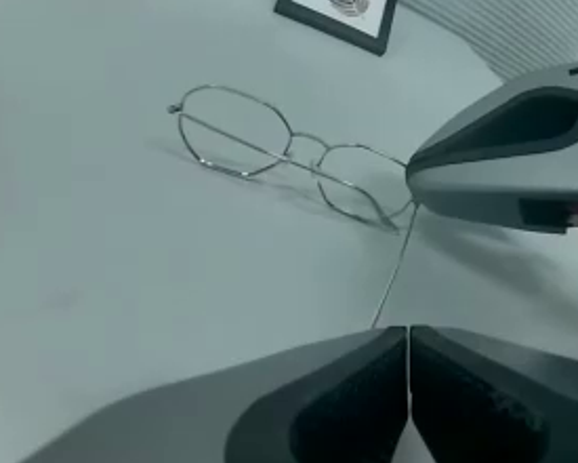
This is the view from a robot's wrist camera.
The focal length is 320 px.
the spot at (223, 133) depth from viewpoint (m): 0.192
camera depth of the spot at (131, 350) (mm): 115
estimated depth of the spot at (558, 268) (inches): 8.1
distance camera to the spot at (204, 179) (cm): 16.9
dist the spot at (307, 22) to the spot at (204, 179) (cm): 29.0
